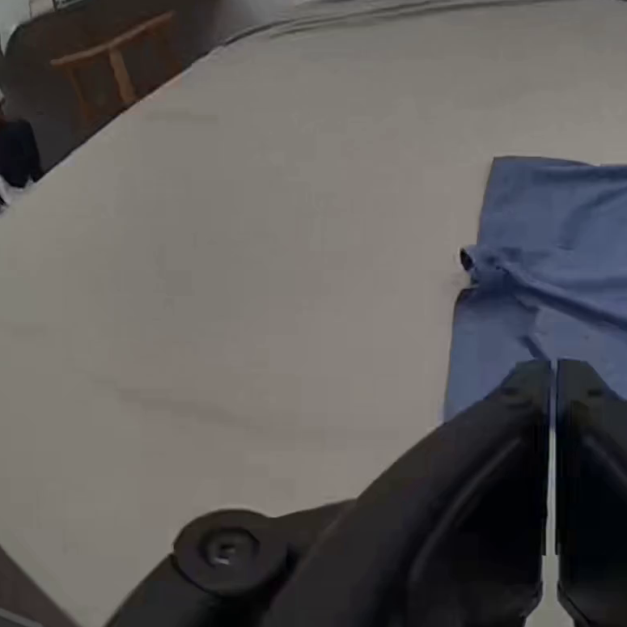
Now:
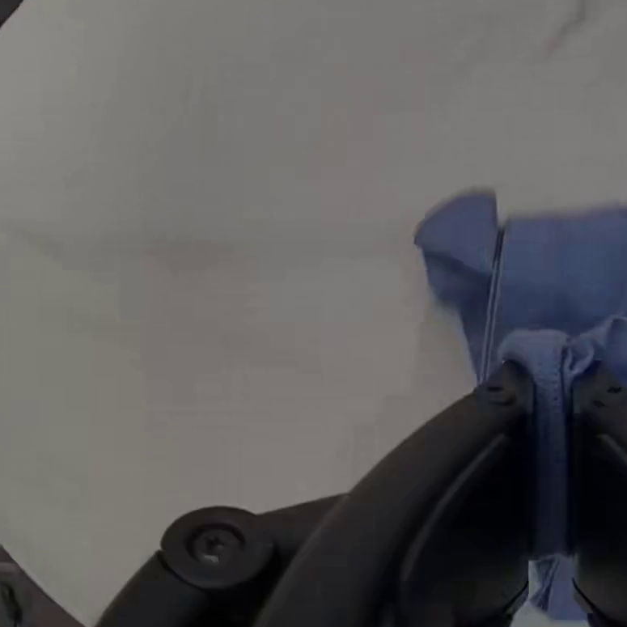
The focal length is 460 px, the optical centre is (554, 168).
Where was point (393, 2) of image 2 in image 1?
[404, 257]
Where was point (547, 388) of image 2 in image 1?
on the gripper
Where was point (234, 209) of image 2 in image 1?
[292, 403]
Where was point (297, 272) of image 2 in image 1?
[339, 450]
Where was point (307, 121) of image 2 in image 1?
[344, 347]
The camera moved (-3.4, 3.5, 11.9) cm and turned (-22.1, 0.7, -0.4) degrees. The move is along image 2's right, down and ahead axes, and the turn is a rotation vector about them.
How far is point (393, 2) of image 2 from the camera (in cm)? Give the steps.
Match in image 1: (404, 257)
Lens distortion: too large to triangulate
Depth ≈ 28.5 cm
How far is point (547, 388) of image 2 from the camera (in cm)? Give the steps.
Match in image 1: it moves with the camera, so can't triangulate
Depth ≈ 9.8 cm
